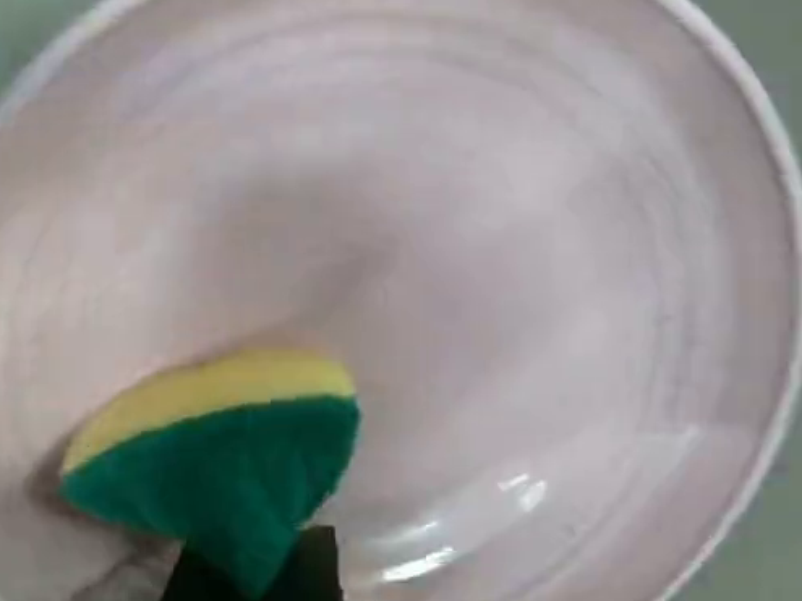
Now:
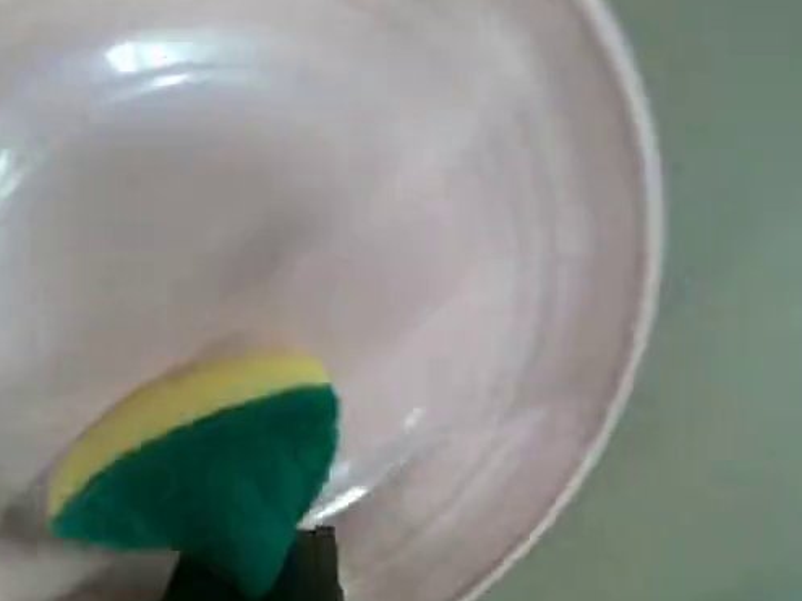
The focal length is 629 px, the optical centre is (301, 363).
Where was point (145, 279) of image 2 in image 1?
[301, 326]
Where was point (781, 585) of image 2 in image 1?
out of view
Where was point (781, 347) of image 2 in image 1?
out of view
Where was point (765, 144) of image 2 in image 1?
out of view
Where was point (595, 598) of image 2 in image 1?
out of view
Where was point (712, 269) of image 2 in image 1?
out of view
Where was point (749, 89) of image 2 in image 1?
out of view
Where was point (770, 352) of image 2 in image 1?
out of view
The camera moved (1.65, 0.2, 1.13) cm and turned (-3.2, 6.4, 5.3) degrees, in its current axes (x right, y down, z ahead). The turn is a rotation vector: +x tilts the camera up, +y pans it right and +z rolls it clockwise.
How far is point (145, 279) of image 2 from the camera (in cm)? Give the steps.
Match in image 1: (301, 326)
Lens distortion: small
Corrected for the turn = (301, 326) rotated by (3.2, -6.4, -5.3) degrees = (225, 294)
Disparity in x = 225 - 145 = 80 px
Pixels from centre = 225 - 301 = -76 px
Depth = (focal length * move right - pixels from centre * move ahead) / disparity = (629 * 1.65 - (-76) * 1.13) / 80 = (1037.85 - (-85.88)) / 80 = 1123.73 / 80 = 14.0 cm
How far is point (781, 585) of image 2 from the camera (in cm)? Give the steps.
Match in image 1: out of view, so can't triangulate
Estimated depth ~ 26.1 cm
